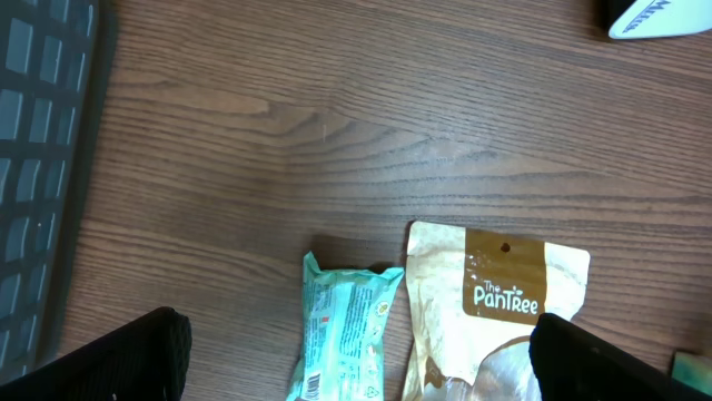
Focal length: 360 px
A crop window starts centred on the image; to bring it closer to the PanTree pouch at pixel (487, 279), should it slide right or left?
right

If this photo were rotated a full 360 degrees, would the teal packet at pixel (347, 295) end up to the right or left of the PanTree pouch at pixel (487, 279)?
left

